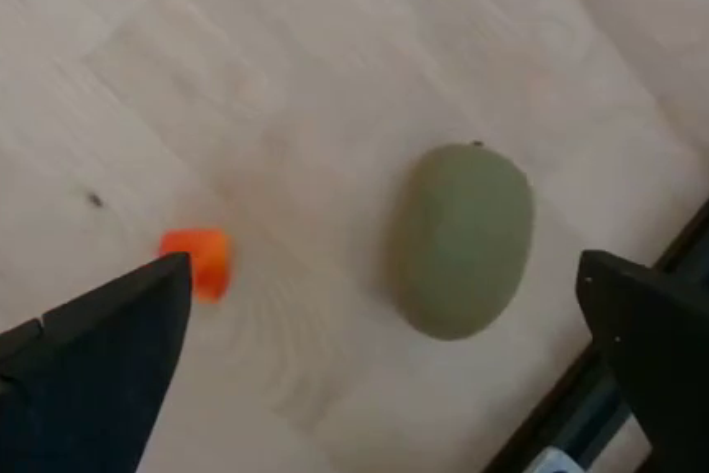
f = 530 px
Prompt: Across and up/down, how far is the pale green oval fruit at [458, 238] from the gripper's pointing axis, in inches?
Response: Right by 1.3 inches / down by 1.1 inches

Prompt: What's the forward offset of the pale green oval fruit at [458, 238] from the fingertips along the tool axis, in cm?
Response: 6.8 centimetres

